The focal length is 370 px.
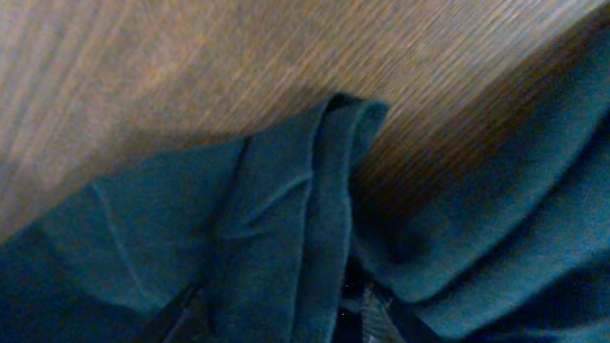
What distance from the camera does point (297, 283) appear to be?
3.72 inches

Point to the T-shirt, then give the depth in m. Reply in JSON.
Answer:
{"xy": [287, 227], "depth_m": 0.098}

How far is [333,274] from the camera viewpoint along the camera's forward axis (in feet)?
0.30

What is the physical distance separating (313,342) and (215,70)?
0.08m

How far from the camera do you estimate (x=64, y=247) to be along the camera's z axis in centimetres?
12.6

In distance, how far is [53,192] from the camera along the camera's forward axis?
0.439 ft

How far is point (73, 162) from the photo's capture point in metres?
0.13

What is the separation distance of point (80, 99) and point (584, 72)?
0.482 ft

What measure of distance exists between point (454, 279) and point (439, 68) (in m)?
0.06

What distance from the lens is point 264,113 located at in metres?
0.11

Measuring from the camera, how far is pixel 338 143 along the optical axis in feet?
0.32

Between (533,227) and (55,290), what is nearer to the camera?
(533,227)

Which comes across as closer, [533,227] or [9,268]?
[533,227]

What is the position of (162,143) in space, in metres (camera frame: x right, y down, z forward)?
(-0.048, -0.009, 0.121)

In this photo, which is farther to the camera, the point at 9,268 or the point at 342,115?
the point at 9,268

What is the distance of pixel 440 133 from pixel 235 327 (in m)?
0.08

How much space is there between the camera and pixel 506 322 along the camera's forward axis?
0.10 metres

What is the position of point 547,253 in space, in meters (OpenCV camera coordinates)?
(0.055, 0.019, 0.085)
